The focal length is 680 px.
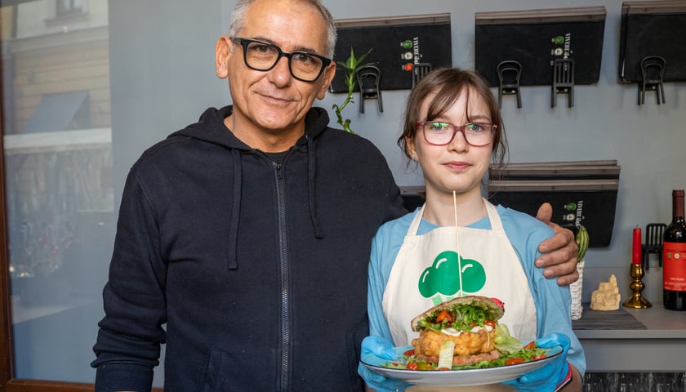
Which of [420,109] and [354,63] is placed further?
[354,63]

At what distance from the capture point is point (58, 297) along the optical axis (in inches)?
121

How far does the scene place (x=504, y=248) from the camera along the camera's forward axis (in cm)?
146

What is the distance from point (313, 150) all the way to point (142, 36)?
5.34 feet

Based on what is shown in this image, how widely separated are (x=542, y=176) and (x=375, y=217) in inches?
40.9

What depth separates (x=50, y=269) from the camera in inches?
121

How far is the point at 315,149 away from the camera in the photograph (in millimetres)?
1621

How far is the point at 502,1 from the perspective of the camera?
2.60 metres

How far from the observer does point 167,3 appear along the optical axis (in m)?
2.86

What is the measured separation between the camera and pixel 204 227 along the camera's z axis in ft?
4.91

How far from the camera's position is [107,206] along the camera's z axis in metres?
2.99

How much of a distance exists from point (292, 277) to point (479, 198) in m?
0.46

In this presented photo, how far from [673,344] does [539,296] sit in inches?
37.5

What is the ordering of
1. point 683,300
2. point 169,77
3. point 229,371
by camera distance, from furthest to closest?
point 169,77, point 683,300, point 229,371

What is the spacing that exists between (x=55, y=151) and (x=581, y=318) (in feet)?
7.55

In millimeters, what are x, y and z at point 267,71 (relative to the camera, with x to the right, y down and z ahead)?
(-161, -266, 1454)

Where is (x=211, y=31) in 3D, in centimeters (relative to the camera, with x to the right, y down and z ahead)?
(-54, -68, 282)

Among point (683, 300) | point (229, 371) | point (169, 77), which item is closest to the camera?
point (229, 371)

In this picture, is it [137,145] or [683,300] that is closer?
[683,300]

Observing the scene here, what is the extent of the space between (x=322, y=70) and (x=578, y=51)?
137 cm

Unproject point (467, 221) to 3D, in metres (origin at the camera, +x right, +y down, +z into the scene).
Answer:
(0.28, 0.06, 1.53)

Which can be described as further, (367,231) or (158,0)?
(158,0)

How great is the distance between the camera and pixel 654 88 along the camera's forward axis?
2.54 meters
